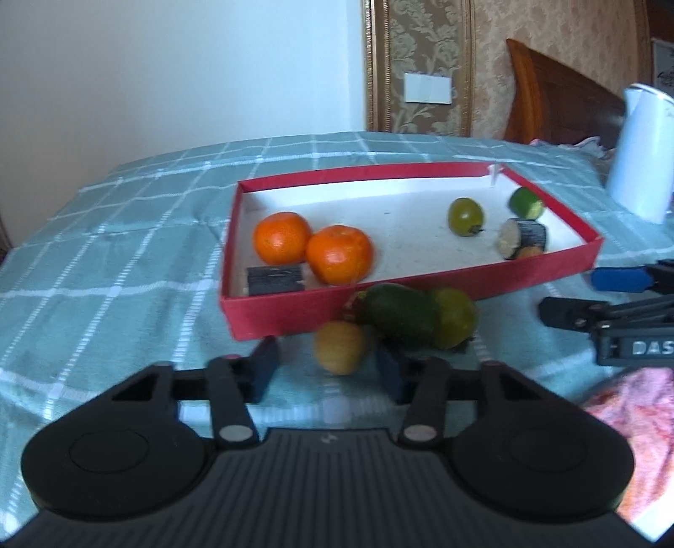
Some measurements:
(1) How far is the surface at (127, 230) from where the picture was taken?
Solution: I'd estimate 305 millimeters.
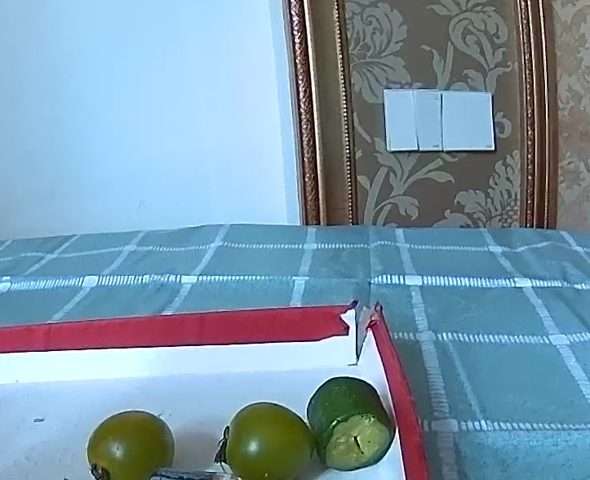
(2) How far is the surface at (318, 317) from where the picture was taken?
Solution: I'd estimate 330 millimeters.
